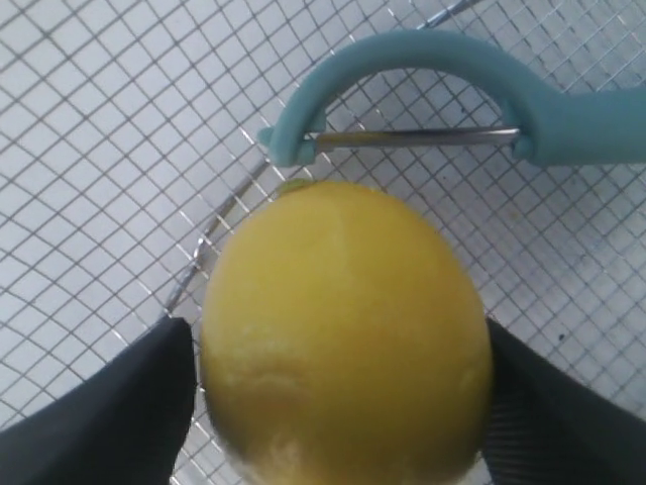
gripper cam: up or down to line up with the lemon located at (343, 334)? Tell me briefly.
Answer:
The answer is up.
